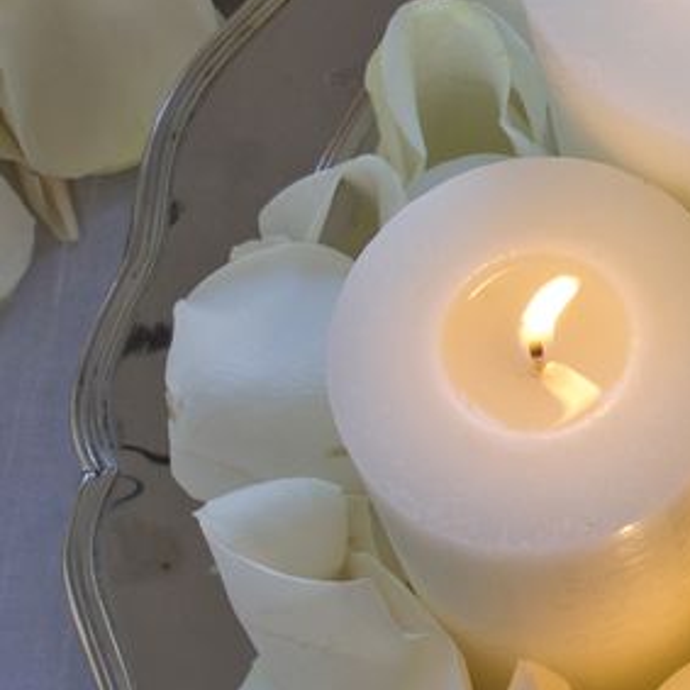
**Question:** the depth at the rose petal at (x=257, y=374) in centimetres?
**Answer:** 71.1

